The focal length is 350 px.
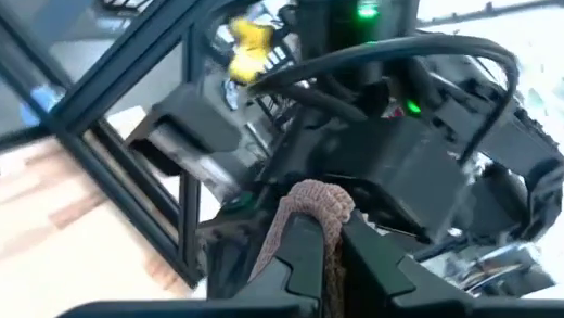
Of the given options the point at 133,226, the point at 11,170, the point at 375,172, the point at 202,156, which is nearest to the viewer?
the point at 375,172

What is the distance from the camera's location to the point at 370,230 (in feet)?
0.288

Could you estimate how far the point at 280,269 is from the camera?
0.220 ft

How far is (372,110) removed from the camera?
187mm

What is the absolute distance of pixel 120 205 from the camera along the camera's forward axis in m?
0.415

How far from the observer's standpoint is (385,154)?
6.01 inches

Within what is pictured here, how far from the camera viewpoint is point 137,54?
0.381 metres

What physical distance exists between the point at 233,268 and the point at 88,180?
0.312 metres

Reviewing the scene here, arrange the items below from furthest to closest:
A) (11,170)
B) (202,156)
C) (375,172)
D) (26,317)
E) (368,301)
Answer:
1. (11,170)
2. (26,317)
3. (202,156)
4. (375,172)
5. (368,301)

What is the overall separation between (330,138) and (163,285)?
1.058 ft

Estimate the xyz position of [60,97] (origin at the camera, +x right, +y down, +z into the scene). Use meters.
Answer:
(-0.256, -0.071, 0.411)

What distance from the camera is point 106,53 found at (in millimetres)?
391

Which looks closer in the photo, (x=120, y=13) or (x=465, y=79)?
(x=465, y=79)

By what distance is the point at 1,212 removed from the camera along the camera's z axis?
0.311 meters

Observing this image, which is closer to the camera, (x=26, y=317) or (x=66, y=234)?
(x=26, y=317)

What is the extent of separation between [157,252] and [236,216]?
300mm

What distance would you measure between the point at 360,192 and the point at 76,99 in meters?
0.383

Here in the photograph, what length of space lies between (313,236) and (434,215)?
0.089m

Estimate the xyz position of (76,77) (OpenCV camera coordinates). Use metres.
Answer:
(-0.241, -0.095, 0.417)

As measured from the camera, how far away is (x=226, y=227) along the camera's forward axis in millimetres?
167

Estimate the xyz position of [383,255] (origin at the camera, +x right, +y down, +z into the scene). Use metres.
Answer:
(0.021, 0.020, 0.073)

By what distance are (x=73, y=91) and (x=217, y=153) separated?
0.321 meters

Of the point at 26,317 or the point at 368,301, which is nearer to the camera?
the point at 368,301
